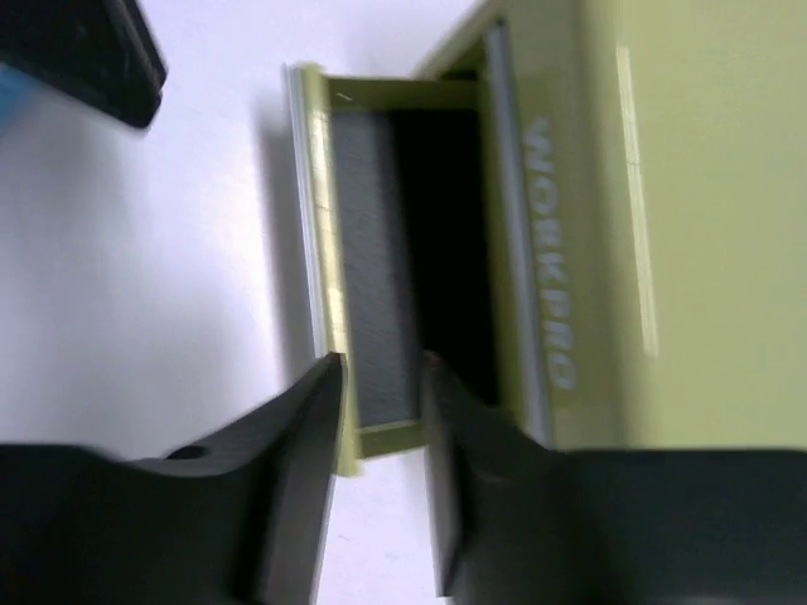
the silver strip at (506, 112) distance from viewpoint	9.9 inches.
left or right the silver strip at (506, 112)	Right.
